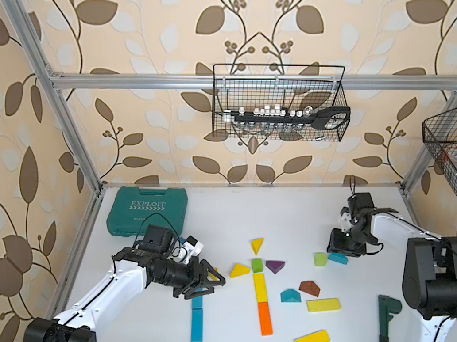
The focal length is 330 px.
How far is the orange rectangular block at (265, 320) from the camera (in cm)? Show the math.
Physical size ≈ 9.5 cm
Opposite edges: (262, 302), (268, 337)
Size in the image = sqrt((268 - 262)^2 + (337 - 302)^2) = 36 px
Depth = focal length * physical size / size in the image = 330 * 9.5 / 36 = 87.1 cm
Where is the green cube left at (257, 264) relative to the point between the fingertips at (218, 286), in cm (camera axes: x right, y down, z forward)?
11.3, -2.7, 19.7
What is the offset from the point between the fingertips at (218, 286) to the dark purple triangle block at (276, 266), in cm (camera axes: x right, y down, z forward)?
16.6, -2.4, 17.9
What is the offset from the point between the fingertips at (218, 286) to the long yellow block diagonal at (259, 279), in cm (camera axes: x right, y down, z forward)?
11.7, 1.6, 18.0
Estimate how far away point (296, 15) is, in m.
0.82
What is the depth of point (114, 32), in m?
0.85
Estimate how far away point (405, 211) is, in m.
1.16
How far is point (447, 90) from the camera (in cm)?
96.3
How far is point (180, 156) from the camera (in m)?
1.16
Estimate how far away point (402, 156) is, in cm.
115.9
